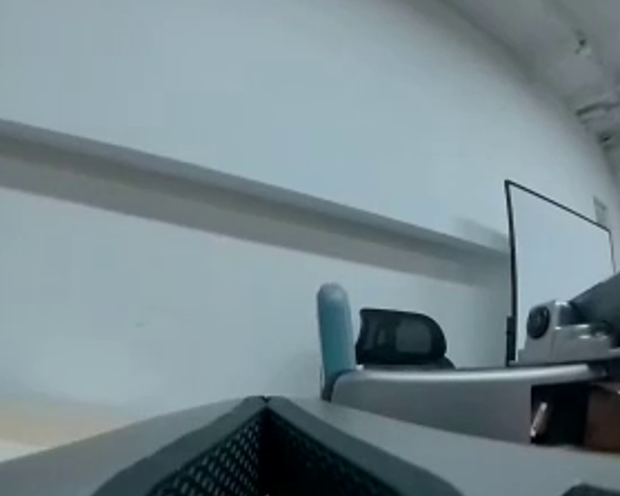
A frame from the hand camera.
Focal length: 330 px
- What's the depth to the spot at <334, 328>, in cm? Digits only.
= 14.8
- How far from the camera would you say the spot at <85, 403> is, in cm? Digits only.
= 80.0
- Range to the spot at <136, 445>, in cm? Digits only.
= 7.4
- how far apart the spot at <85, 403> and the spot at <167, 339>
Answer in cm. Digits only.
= 31.4
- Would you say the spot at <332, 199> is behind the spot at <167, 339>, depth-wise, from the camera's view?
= Yes
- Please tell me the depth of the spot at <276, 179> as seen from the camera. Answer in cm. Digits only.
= 102.4
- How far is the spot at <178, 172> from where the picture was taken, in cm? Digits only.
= 96.2
